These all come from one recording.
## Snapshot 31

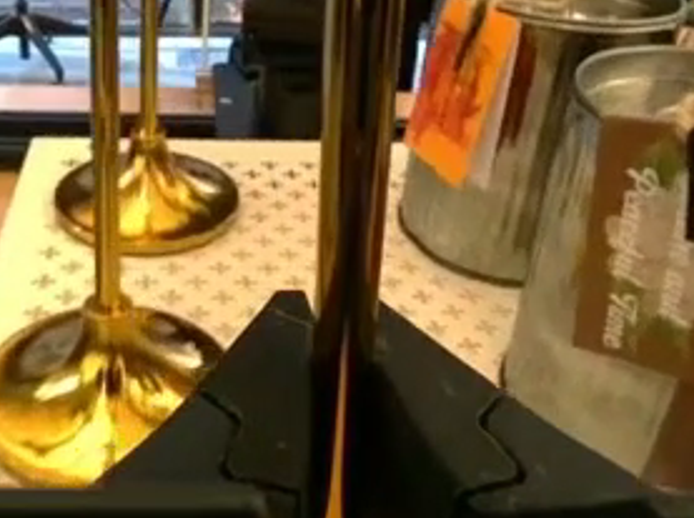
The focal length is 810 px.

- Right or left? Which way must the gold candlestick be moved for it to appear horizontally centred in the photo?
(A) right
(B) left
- A
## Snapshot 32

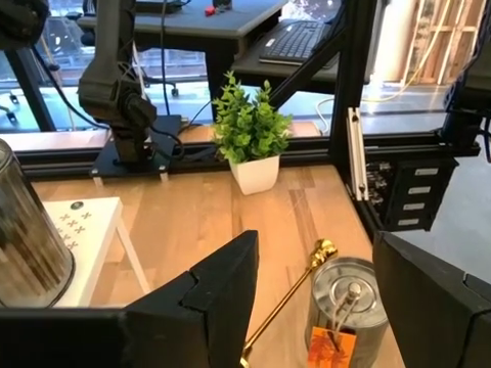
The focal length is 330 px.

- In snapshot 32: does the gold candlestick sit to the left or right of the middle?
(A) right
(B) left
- A
